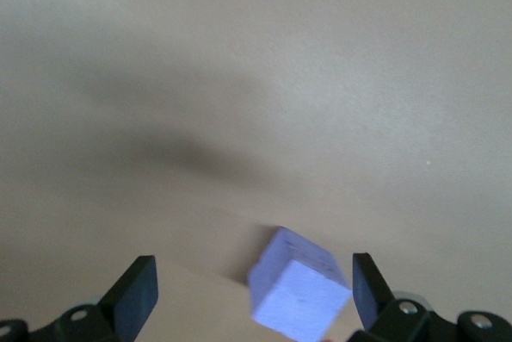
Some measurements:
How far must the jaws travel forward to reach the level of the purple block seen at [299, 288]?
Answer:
0.078 m.
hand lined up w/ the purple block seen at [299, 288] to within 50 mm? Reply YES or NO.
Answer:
NO.
